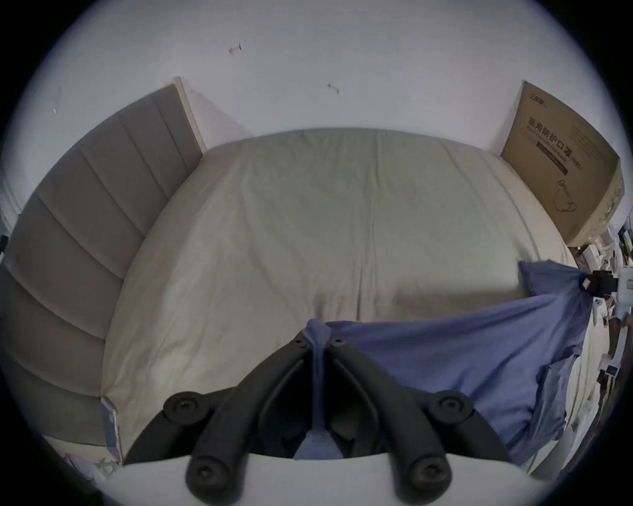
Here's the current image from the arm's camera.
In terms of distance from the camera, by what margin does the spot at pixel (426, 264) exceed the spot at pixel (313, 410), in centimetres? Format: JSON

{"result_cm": 19.6}

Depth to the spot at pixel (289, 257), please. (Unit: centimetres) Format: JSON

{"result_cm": 30.5}

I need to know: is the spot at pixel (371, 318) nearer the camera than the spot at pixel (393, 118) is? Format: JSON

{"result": true}

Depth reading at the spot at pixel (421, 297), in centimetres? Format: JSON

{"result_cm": 24.9}

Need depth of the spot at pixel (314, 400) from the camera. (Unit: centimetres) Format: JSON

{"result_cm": 8.5}

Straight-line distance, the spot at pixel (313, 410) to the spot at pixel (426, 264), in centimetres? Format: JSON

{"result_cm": 27.8}

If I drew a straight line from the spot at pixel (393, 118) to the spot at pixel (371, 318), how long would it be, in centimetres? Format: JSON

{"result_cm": 75.5}

